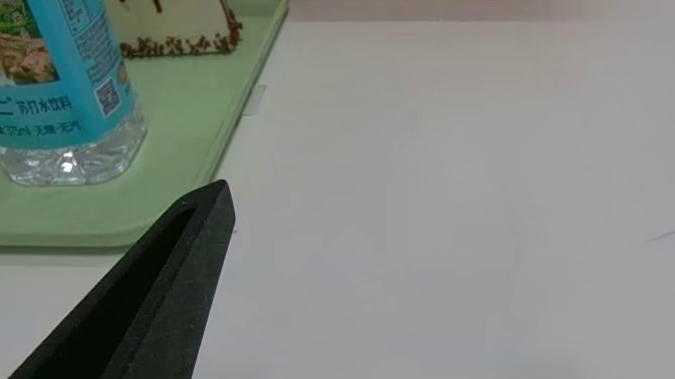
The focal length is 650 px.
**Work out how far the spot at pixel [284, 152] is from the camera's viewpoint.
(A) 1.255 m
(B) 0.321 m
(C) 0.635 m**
B

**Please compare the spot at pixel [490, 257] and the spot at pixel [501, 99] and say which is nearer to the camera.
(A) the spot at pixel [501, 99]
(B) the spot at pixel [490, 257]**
B

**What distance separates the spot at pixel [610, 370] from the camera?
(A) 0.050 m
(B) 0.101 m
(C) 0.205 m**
C

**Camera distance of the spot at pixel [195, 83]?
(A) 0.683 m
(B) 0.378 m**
B

